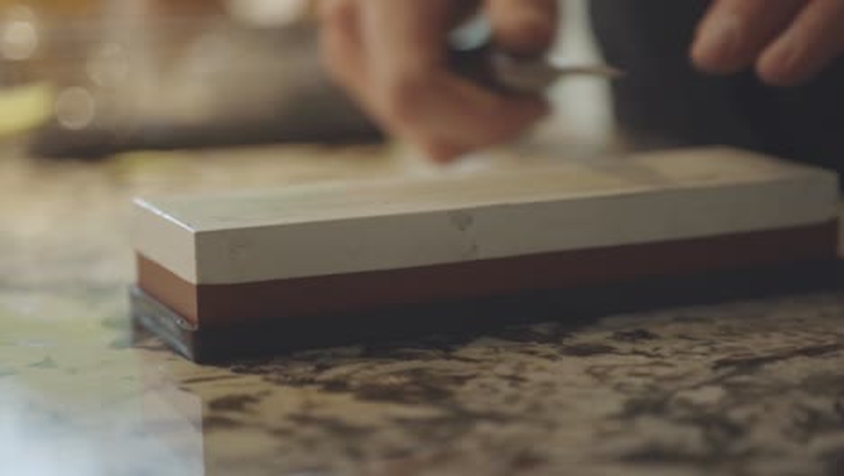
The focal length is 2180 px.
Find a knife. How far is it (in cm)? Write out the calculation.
Pixel: (513, 65)
Edges: (451, 51), (621, 76)
Span in pixels = sqrt((621 - 451)^2 + (76 - 51)^2) = 172 px
Physical span: about 5.5 cm
Depth = focal length * physical span / span in pixels = 2180 * 5.5 / 172 = 69.7 cm
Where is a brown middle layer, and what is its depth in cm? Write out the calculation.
Pixel: (478, 276)
Edges: (148, 292), (835, 244)
Span in pixels = sqrt((835 - 148)^2 + (292 - 244)^2) = 689 px
Physical span: about 17.5 cm
Depth = focal length * physical span / span in pixels = 2180 * 17.5 / 689 = 55.4 cm
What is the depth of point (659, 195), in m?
0.566
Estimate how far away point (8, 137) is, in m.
0.913
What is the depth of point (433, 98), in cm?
72.3
